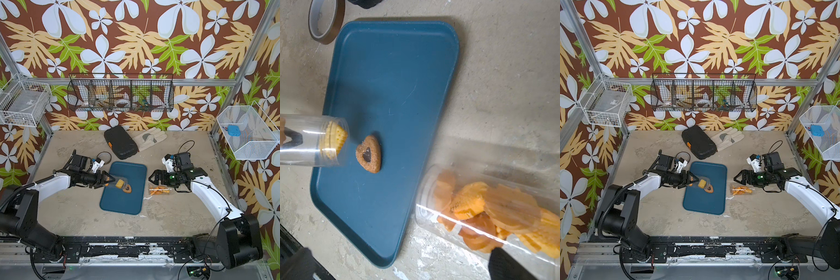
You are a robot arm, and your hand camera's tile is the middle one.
Q: How far would the fingers have to move in a straight line to touch the heart cookie at (x=369, y=154)?
A) 11.6 cm B) 4.7 cm C) 7.4 cm D) 18.2 cm
A: D
Q: To get the tool pointing straight at the tray at (x=389, y=75), which way do I go and by how much?
A) 1.7 cm left; 6.3 cm down B) 1.7 cm left; 6.3 cm up
A: B
Q: side-to-side offset of the ridged cookie at (x=333, y=142) from fingertips
A) 8.4 cm left B) 8.4 cm right
A: A
Q: How far does the arm still need to advance before the fingertips are even with the tray at (x=389, y=75)?
A) 39.8 cm B) 11.7 cm C) 21.5 cm D) 73.6 cm
A: C
